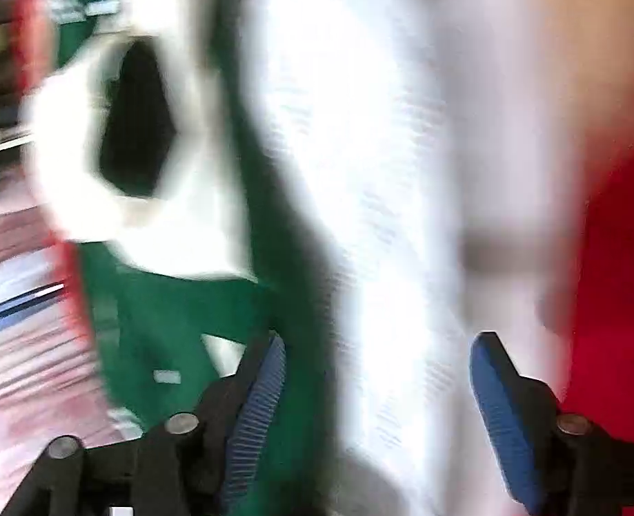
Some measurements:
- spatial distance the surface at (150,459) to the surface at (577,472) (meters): 0.076
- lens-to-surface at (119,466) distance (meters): 0.072
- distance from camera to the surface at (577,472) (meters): 0.055
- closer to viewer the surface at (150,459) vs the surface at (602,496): surface at (602,496)
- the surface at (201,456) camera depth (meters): 0.076
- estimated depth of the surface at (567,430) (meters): 0.066
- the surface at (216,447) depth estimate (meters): 0.076
